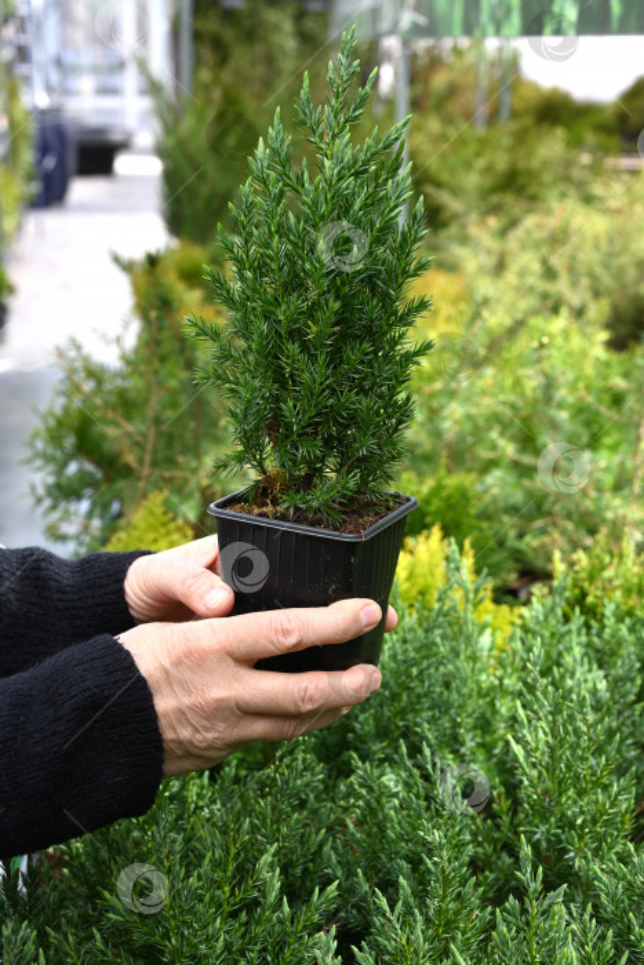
What is the depth value of the pot rim?
Answer:
86 cm
What is the depth value of the conifer seedling near (320, 366)?
Answer:
85 cm
What is the depth value of the surface at (337, 160)?
Answer:
84 cm
What is the depth value of the surface at (326, 206)?
Answer:
84 cm
What is the depth value of the surface at (312, 564)?
Answer:
87 cm
